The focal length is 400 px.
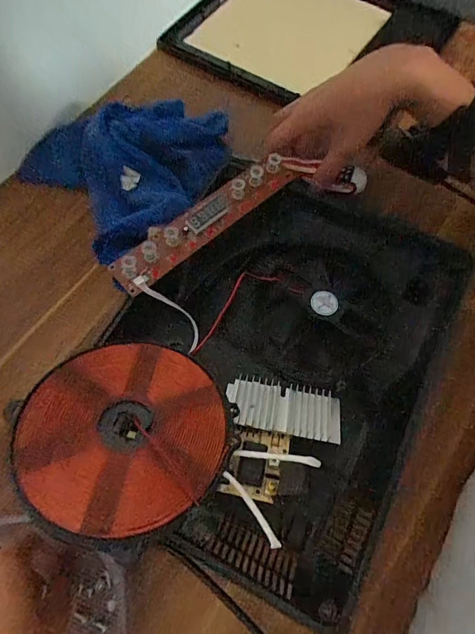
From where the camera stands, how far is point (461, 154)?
0.385 m

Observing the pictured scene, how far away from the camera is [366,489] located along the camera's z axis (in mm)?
337

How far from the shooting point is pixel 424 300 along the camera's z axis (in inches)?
15.53

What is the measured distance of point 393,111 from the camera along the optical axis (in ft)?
1.212

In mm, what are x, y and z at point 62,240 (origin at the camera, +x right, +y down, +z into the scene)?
(-204, -90, 465)

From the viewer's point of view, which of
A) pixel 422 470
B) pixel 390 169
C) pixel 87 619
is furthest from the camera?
pixel 390 169

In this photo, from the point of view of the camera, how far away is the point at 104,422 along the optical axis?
302 mm

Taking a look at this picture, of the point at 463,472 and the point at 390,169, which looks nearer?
the point at 463,472

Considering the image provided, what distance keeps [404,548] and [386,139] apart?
0.371 m

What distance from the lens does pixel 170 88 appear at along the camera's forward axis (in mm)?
620

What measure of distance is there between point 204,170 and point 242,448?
30.4cm

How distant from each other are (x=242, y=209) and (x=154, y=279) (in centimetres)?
11.6

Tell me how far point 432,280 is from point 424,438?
153 millimetres

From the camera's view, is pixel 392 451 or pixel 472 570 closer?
pixel 472 570

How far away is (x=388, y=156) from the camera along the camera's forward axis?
41.3 cm

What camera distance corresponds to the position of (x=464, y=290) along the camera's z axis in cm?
39.2

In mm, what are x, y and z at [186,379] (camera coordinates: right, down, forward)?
(-42, 52, 330)

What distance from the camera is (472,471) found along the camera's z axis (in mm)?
351

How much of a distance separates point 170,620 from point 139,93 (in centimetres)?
70.7

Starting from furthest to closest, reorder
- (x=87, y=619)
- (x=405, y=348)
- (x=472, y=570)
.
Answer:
(x=405, y=348) > (x=87, y=619) > (x=472, y=570)

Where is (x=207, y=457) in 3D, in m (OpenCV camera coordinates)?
(-0.022, 0.103, 0.292)

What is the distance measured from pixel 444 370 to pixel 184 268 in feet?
0.878

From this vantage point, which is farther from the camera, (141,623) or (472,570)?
(141,623)
